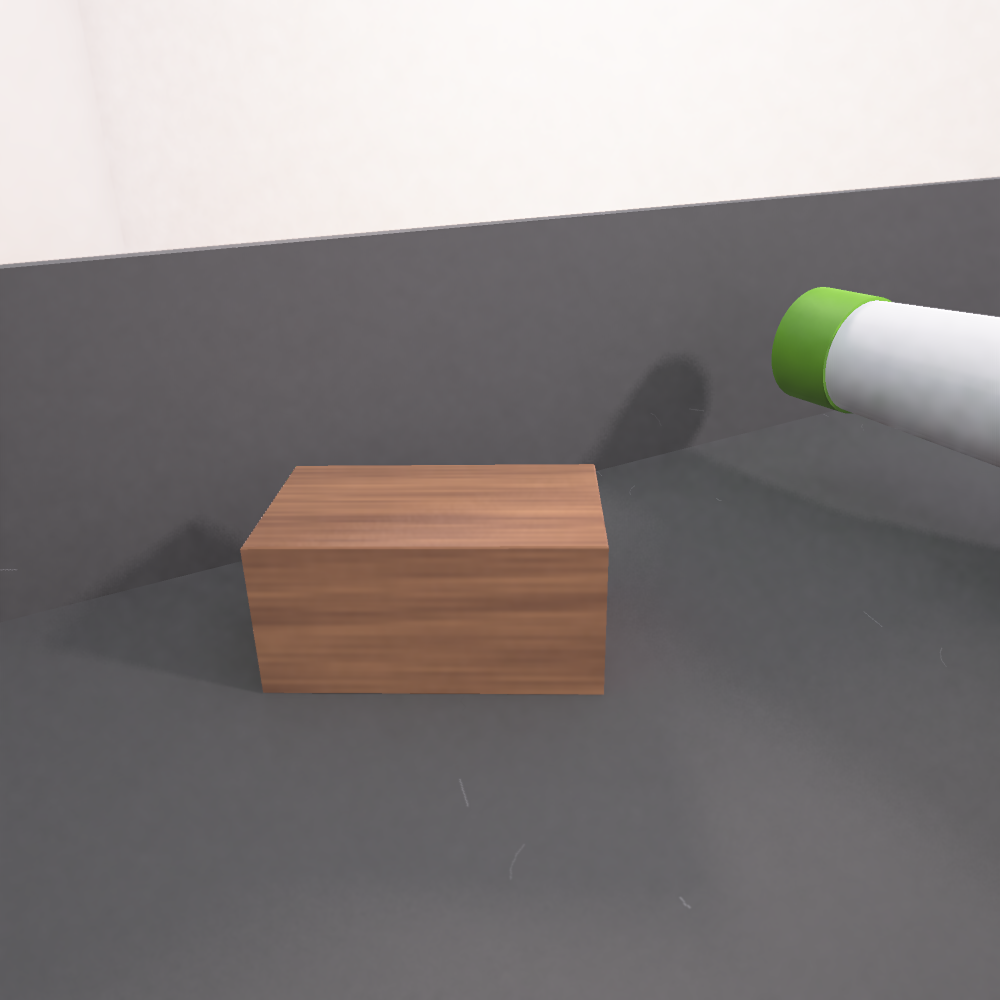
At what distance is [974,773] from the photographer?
0.14 m

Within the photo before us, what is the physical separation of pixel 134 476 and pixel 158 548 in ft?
0.06

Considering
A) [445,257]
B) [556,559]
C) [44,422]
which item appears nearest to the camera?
[556,559]

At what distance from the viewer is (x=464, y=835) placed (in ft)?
0.42

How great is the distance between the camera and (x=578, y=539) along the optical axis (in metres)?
0.15

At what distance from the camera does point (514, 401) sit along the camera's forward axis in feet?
0.76

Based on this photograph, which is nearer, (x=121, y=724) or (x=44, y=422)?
(x=121, y=724)

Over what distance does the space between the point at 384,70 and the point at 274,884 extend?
127.75 inches

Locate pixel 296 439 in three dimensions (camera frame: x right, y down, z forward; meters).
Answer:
(-0.048, -0.014, 0.204)

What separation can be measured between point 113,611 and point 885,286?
25.6 cm

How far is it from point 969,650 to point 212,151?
3.75 metres

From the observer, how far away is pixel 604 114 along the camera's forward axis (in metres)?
2.68

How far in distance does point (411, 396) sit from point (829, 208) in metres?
0.15

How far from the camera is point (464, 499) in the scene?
163 mm

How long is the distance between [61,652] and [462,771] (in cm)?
8.9

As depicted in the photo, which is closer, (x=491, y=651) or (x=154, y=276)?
(x=491, y=651)

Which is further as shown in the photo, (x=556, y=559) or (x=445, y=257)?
(x=445, y=257)

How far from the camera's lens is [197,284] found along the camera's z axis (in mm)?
181

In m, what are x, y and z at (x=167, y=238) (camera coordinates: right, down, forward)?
(-1.422, -1.118, 3.707)

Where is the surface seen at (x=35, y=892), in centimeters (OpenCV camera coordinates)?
(-6.4, 5.4, 11.9)

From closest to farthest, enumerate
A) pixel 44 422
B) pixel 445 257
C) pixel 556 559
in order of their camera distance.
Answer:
pixel 556 559
pixel 44 422
pixel 445 257

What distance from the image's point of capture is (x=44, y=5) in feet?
10.96

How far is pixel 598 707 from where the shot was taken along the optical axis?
15.4cm
